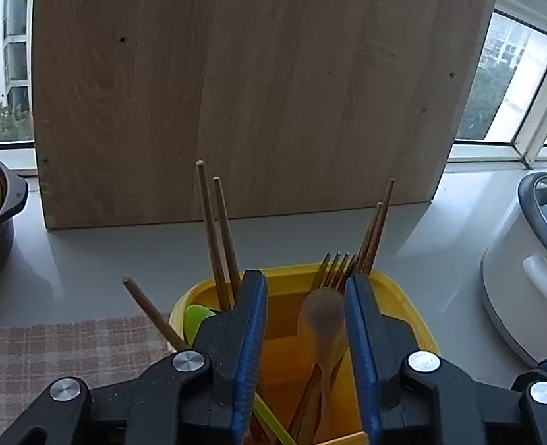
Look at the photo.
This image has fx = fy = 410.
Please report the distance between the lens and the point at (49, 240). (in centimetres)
39.9 cm
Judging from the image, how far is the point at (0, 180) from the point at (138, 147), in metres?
0.154 m
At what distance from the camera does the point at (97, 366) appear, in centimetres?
30.7 cm
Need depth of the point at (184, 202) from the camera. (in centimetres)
45.4 cm
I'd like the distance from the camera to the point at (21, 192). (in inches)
13.0 in
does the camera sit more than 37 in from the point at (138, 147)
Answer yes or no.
no
